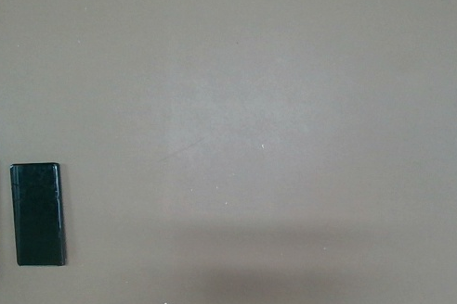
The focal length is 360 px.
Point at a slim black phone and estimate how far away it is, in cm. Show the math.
Location: (39, 226)
Opposite edges: (34, 164), (41, 264)
Apparent span = sqrt((41 - 34)^2 + (264 - 164)^2) = 100 px
Actual span: about 15.5 cm
Distance from the camera = focal length * actual span / apparent span = 360 * 15.5 / 100 = 55.8 cm
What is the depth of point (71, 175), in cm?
54.2
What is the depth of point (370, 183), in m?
0.531
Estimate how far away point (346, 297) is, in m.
0.549
